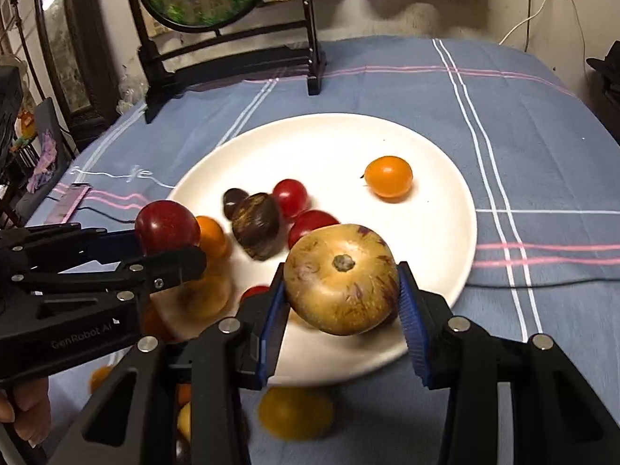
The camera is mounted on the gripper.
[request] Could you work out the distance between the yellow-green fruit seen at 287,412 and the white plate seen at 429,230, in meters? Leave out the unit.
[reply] 0.157
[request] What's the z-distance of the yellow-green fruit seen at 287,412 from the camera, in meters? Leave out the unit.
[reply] 0.112
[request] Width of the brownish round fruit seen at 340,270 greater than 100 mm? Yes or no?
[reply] No
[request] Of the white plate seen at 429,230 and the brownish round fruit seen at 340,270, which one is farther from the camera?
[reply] white plate
